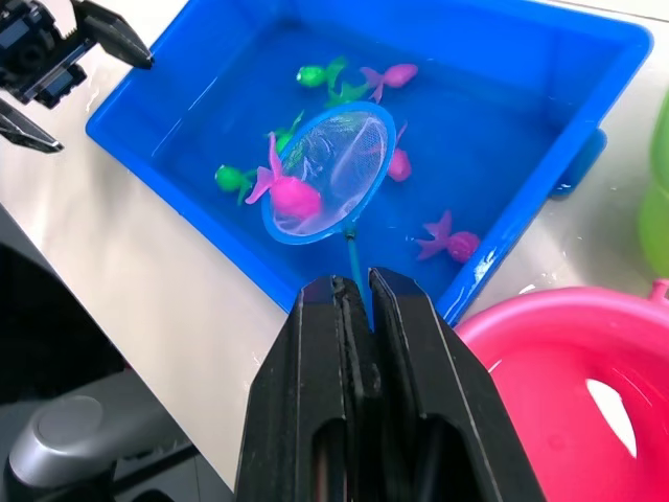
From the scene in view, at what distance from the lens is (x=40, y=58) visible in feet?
0.857

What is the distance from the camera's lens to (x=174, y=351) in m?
0.304

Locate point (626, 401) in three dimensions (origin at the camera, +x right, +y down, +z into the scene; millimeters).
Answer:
(133, 70, 184)

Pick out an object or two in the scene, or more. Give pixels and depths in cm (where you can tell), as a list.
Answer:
- pink toy fish (287, 194): 20.5 cm
- small blue-rimmed round net (325, 172)

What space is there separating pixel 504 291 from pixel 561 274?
3.1 centimetres

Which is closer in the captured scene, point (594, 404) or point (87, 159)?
point (594, 404)

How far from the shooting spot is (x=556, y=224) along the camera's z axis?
8.93 inches

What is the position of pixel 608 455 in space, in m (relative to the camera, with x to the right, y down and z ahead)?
(0.125, 0.094, 0.184)

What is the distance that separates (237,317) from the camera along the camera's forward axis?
0.948 feet

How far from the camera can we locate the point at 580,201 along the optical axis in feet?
0.743

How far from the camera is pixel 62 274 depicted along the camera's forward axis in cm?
38.4

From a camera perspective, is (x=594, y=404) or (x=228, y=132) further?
(x=228, y=132)

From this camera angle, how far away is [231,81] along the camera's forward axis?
0.343 metres

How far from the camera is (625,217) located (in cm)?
21.8

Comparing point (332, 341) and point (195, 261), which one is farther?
point (195, 261)

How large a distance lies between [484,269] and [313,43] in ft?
0.806

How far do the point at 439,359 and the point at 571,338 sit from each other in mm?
153

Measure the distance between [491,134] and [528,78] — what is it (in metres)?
0.035
